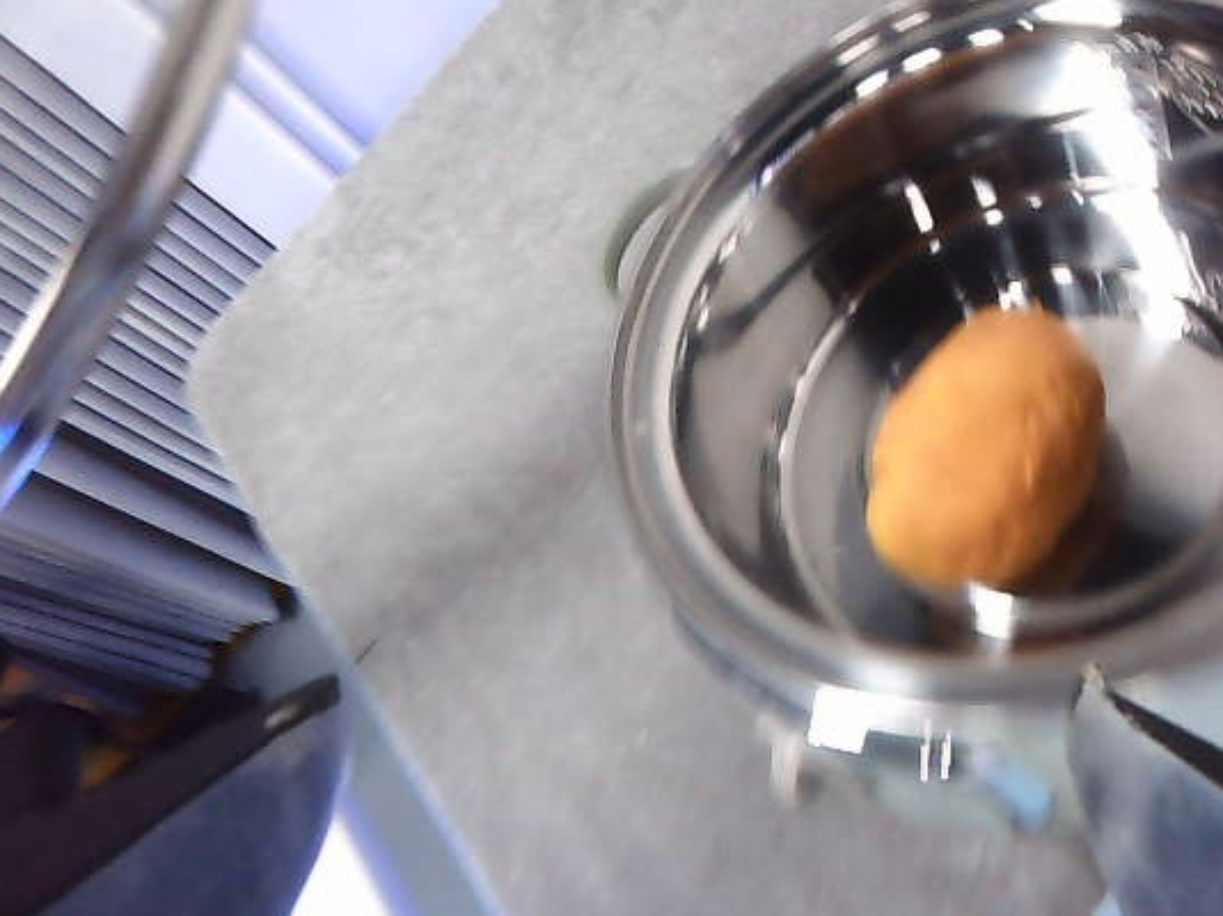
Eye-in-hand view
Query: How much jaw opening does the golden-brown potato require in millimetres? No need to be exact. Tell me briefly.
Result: The breadth of the golden-brown potato is about 65mm.
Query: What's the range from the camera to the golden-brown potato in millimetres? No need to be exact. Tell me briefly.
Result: The estimated depth of the golden-brown potato from the camera is 297mm.
